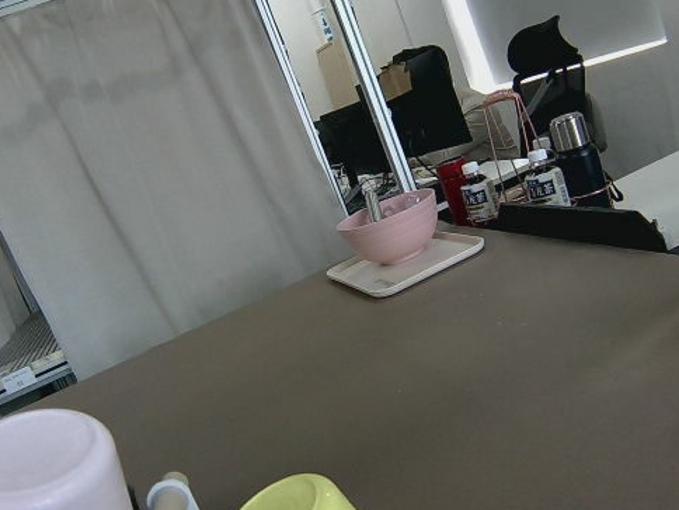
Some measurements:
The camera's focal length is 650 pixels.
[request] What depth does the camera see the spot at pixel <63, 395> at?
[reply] Close to 4.1 feet.
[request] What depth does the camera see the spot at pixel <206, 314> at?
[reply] Close to 6.4 feet.
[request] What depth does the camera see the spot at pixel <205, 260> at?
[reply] Close to 6.4 feet.
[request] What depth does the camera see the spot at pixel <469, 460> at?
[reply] Close to 1.8 feet.
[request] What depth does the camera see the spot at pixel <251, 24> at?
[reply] Close to 6.4 feet.
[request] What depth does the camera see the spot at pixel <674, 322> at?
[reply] Close to 2.0 feet.
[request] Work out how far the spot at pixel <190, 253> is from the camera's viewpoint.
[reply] About 6.3 feet.
